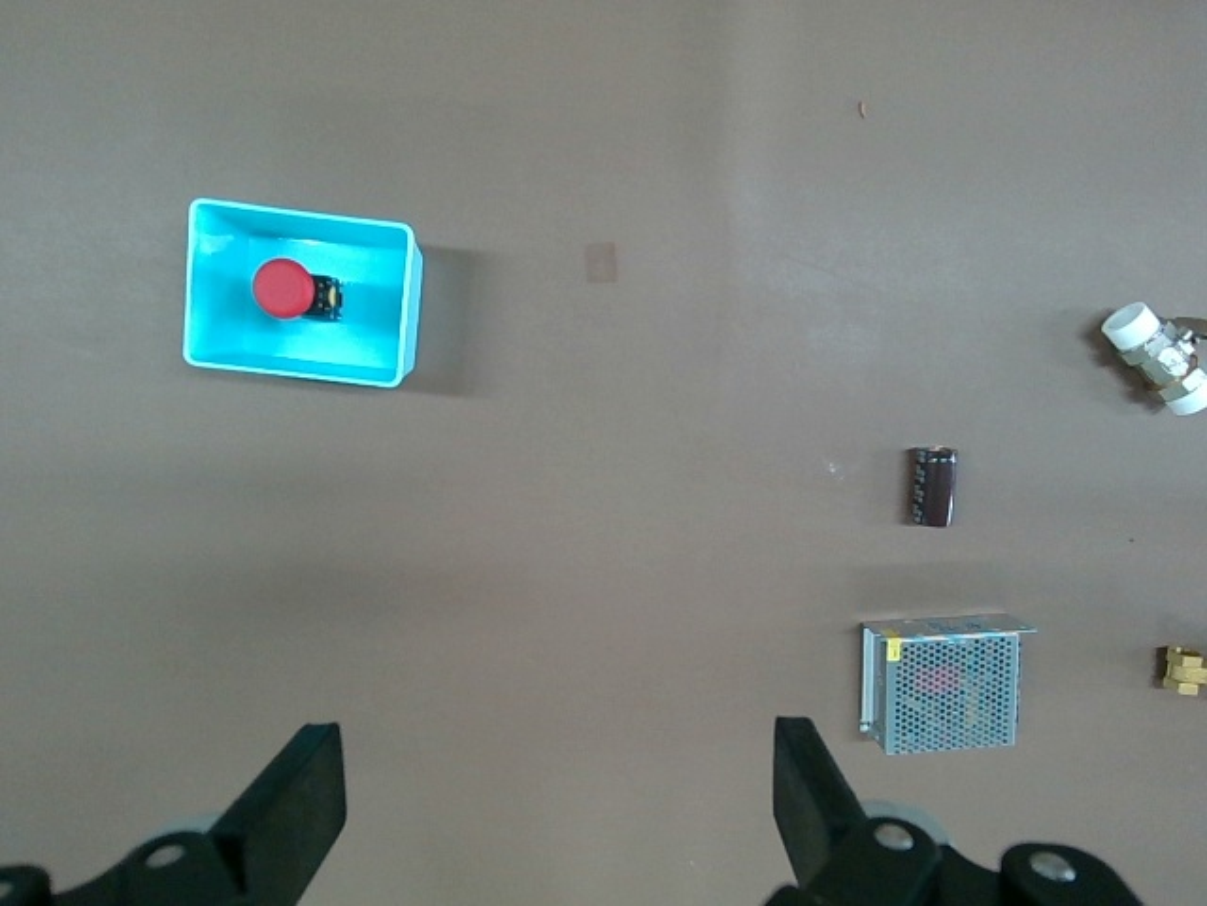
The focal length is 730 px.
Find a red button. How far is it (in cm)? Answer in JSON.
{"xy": [283, 284], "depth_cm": 47.2}
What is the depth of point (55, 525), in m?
0.558
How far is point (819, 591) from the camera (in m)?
0.606
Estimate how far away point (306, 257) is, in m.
0.544
